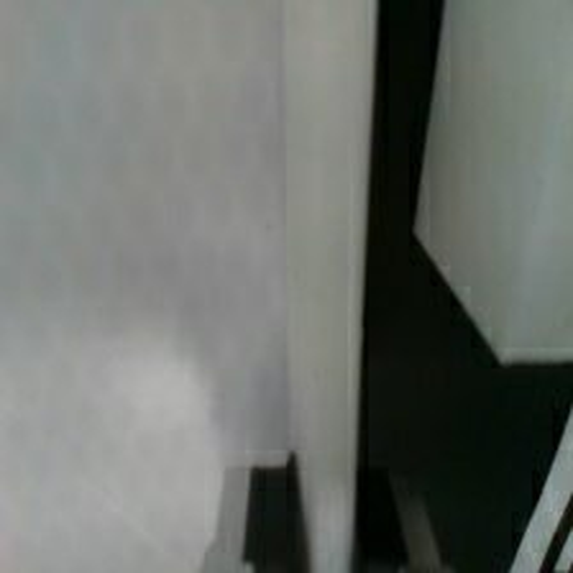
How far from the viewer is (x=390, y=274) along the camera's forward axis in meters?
0.091

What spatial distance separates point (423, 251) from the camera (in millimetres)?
92

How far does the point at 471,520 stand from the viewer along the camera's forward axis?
0.385ft

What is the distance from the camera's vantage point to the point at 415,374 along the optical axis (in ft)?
0.329

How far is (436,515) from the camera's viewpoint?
11.4cm

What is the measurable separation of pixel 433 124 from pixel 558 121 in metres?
0.028

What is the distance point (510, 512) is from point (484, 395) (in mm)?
29

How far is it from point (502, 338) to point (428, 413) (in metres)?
0.045

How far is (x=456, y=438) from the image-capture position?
0.355 ft

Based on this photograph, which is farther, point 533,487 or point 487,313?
point 533,487

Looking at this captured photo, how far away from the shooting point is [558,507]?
123 mm

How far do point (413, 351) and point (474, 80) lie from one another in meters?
0.042

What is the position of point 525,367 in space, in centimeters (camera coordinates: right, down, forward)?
(6.2, 1.3, 10.6)

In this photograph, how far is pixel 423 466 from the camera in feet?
0.356

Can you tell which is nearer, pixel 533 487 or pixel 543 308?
pixel 543 308

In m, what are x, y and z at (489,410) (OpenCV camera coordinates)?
(0.053, 0.019, 0.108)

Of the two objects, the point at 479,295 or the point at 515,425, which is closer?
the point at 479,295

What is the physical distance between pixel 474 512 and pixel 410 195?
63 millimetres

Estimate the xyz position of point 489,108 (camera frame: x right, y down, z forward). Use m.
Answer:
(0.031, -0.015, 0.064)

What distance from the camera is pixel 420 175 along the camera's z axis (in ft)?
0.278
